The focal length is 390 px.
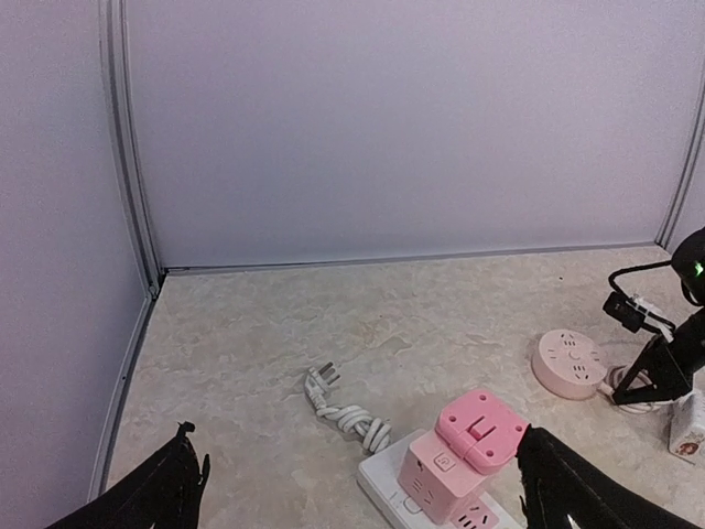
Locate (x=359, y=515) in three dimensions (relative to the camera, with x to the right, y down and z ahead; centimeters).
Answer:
(0.5, 22.1, 29.5)

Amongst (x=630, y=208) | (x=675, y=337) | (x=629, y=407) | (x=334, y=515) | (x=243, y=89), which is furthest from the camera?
(x=630, y=208)

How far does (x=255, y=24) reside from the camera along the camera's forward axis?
1.463ft

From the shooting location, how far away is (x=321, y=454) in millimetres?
349

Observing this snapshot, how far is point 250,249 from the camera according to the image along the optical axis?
62.7 centimetres

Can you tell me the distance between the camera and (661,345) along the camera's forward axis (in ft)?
1.038

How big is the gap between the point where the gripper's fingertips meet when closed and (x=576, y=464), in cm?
5.5

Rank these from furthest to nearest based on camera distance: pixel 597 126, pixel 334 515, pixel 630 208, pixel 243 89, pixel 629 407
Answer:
pixel 630 208
pixel 597 126
pixel 243 89
pixel 629 407
pixel 334 515

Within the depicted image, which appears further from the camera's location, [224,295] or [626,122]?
[626,122]

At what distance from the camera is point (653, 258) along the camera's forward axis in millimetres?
726

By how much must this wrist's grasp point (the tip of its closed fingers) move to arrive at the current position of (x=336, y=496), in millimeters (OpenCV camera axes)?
(-17, 159, 217)

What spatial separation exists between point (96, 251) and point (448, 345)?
0.469 m

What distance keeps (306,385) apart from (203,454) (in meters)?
0.135

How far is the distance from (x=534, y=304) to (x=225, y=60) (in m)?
0.584

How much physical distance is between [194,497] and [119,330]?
47.6cm

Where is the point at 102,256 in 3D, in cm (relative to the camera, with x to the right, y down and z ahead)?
(-32.6, -1.2, 43.5)

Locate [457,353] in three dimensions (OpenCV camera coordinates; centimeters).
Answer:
(13.2, 11.2, 47.5)

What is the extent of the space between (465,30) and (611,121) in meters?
0.372

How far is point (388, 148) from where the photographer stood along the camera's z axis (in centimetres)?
58.0

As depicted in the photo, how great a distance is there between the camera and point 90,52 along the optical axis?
36.1 centimetres

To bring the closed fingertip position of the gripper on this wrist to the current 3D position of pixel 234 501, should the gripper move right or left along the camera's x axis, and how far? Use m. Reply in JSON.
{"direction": "left", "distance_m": 0.110}

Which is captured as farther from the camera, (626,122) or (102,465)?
(626,122)

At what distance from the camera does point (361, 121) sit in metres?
0.550

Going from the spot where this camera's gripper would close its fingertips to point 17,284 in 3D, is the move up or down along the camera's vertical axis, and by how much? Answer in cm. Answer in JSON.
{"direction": "up", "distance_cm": 3.3}

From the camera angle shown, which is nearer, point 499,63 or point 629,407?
point 629,407

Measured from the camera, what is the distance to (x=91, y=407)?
0.360 metres

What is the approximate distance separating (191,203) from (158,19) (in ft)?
0.933
